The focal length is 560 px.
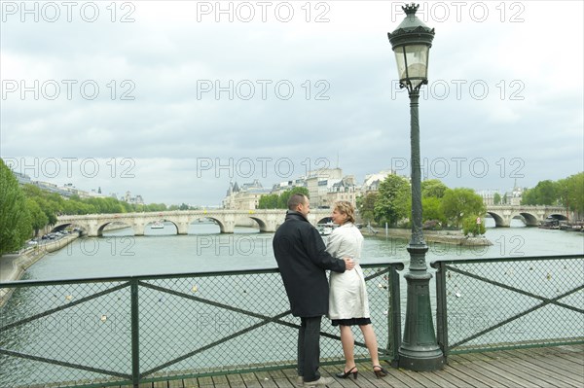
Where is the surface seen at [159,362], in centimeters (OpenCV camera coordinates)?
(-334, 424, 1405)

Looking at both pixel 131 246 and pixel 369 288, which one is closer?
pixel 369 288

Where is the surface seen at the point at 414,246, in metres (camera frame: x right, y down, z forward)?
(1.26, 0.54, 5.78)

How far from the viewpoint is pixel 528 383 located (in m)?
5.18

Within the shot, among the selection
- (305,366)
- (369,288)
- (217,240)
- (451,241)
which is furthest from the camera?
(217,240)

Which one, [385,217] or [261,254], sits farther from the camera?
[385,217]

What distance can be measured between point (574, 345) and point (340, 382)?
304 cm

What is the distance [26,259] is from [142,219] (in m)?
40.5

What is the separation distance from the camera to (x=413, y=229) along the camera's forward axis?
5.89 meters

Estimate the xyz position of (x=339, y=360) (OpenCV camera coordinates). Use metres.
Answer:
(0.49, 1.71, 5.74)

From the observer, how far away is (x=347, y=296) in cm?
511

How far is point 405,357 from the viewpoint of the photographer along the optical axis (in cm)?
568

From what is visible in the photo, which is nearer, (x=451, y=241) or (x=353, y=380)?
(x=353, y=380)

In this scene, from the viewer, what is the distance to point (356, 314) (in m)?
5.12

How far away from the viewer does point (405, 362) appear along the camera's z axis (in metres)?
5.68

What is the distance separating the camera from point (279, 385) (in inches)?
206

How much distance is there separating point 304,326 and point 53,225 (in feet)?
242

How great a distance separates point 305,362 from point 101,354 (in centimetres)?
1249

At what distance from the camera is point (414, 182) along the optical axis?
19.3 ft

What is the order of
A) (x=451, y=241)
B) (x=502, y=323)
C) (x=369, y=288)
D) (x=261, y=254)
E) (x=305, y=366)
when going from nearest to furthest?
(x=305, y=366) < (x=502, y=323) < (x=369, y=288) < (x=261, y=254) < (x=451, y=241)

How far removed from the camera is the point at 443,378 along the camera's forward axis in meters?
5.37

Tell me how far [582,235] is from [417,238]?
68978 millimetres

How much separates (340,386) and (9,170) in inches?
1457
